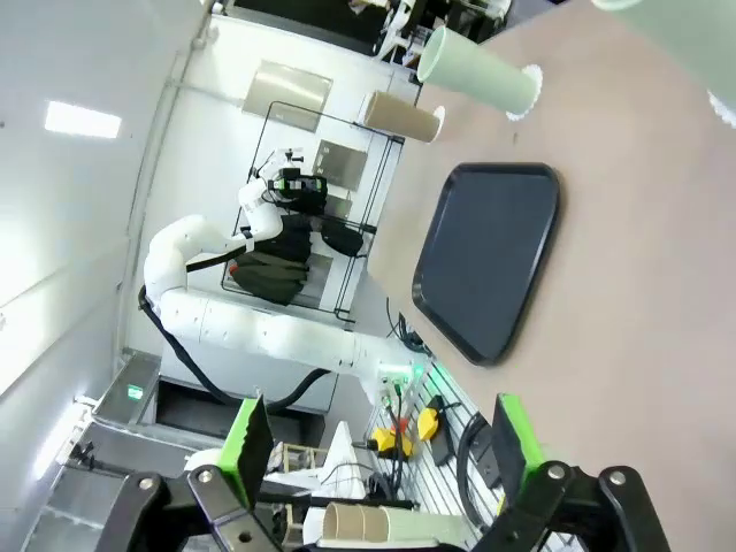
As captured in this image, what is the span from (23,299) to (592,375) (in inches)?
108.79

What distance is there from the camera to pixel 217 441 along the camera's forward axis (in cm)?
487.1

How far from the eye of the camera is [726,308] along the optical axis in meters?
0.219

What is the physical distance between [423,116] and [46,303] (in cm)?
268.4

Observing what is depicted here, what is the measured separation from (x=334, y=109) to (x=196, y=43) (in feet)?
5.349

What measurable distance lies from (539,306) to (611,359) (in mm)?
126

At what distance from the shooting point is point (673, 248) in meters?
0.277

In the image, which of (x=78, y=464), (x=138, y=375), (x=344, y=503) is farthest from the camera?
(x=138, y=375)

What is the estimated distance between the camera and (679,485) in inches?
8.52

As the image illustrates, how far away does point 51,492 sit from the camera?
226.8 centimetres

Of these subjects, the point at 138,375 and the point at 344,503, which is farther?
the point at 138,375

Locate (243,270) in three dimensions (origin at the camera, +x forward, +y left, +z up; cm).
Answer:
(400.3, 125.5, 20.9)

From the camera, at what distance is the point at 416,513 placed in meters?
0.659

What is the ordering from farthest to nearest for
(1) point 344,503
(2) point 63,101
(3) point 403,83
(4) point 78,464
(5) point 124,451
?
(3) point 403,83 → (5) point 124,451 → (2) point 63,101 → (1) point 344,503 → (4) point 78,464

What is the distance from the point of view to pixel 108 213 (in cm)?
297.9

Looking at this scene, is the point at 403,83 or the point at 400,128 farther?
the point at 403,83

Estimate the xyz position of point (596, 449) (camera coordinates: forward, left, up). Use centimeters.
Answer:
(30.6, -19.5, -13.5)

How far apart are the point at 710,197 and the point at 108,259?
3938 mm

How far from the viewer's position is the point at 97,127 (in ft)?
7.550

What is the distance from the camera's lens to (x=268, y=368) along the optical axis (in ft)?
14.580

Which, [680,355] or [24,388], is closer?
[680,355]

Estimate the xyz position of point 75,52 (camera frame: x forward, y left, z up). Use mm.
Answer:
(1649, 1669, 1357)

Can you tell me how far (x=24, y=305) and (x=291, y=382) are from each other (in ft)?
10.005
